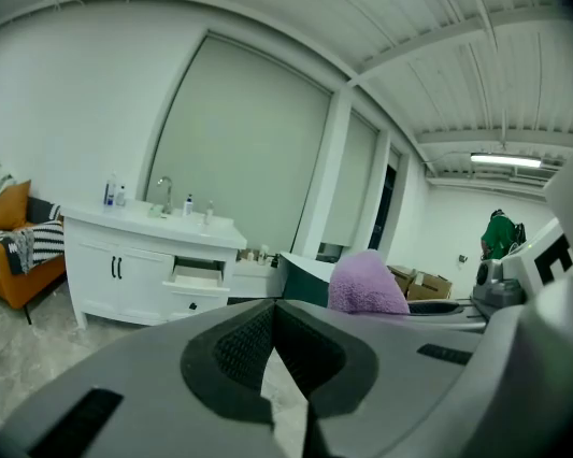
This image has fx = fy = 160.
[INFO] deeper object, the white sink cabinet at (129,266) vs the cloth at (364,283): white sink cabinet
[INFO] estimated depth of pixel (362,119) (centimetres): 191
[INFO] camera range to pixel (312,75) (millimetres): 1377
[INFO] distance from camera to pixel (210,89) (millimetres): 1018
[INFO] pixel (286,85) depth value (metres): 1.33
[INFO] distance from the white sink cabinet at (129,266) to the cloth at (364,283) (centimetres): 96
